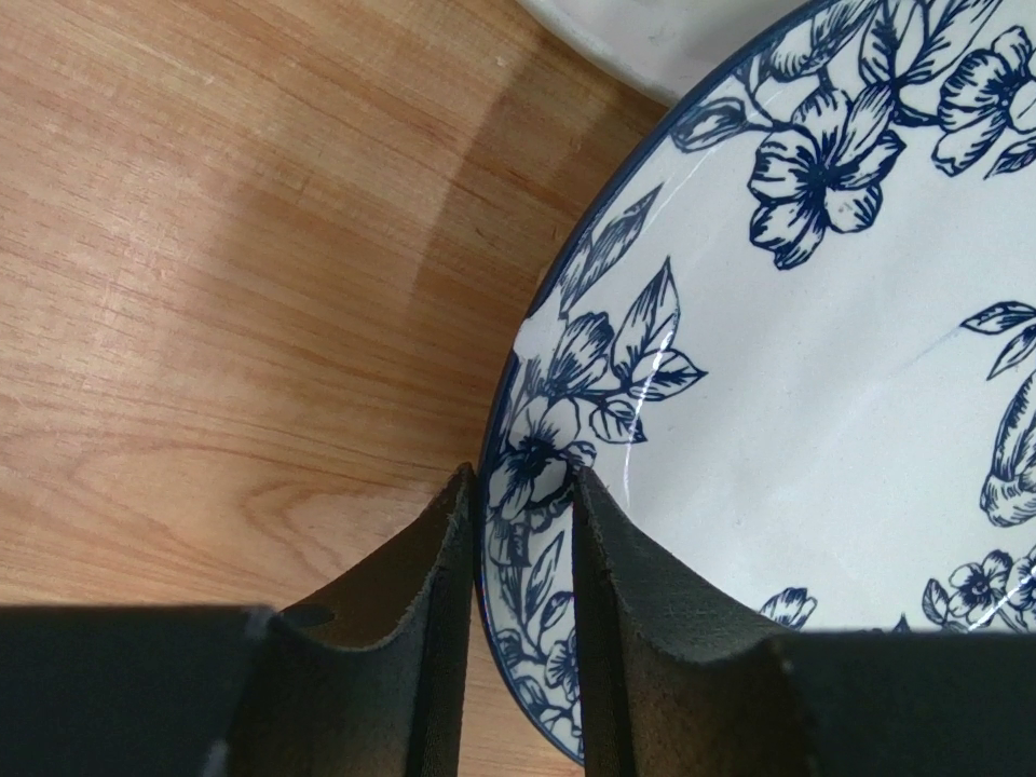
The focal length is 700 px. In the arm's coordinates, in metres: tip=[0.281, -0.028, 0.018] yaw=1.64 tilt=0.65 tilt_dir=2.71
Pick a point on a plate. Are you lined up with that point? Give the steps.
Plate: pixel (861, 338)
Where the gripper would land if lowered vertically: (525, 484)
Gap right in the image ≈ 0.081 m
Gap up in the image ≈ 0.026 m
Image right, in the arm's axes = (cos(yaw), sin(yaw)) = (cos(1.64), sin(1.64)) = (-0.069, 0.998)
Image up, in the arm's axes = (-sin(yaw), cos(yaw)) = (-0.998, -0.069)
Move = gap right × image right + gap up × image up = 0.081 × (-0.069, 0.998) + 0.026 × (-0.998, -0.069) = (-0.032, 0.079) m
Goal = tip + move = (0.281, -0.028) + (-0.032, 0.079) = (0.249, 0.051) m
Distance to move = √((-0.032)² + 0.079²) = 0.085 m
Lined up (within 0.02 m)? 0.085 ≥ 0.02, so no
